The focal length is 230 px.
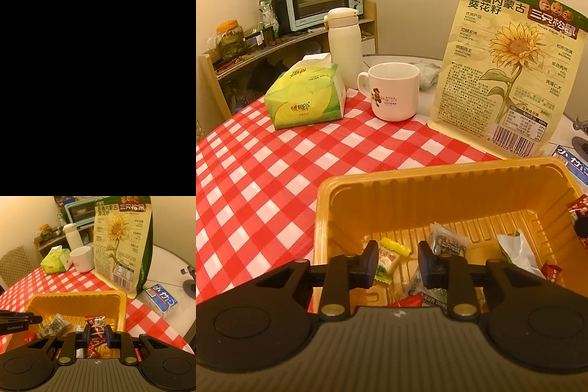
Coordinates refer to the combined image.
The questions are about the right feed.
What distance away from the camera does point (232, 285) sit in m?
0.201

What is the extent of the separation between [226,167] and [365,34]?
1143 millimetres

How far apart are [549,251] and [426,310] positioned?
0.240m

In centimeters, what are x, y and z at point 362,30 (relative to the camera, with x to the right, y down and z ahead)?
(-17.9, -97.1, 105.1)

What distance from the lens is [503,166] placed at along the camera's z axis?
21.1 cm

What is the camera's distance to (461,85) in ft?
0.979

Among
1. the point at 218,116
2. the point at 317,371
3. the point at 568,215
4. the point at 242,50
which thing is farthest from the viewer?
the point at 218,116

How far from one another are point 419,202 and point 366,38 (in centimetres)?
122.4

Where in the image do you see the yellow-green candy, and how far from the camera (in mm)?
[388, 261], 212 mm

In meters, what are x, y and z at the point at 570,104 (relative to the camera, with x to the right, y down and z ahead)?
(0.747, -0.381, 0.667)

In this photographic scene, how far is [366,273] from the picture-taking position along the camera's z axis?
97 mm

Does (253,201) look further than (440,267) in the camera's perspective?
Yes

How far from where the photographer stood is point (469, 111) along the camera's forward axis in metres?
0.308

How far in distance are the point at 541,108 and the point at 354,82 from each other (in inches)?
14.59

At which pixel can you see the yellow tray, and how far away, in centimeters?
(392, 184), 20.8 centimeters

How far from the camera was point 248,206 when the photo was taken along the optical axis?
27.1 cm

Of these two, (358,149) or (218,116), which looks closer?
(358,149)

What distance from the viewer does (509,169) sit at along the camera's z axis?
8.37 inches

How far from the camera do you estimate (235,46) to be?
687 mm
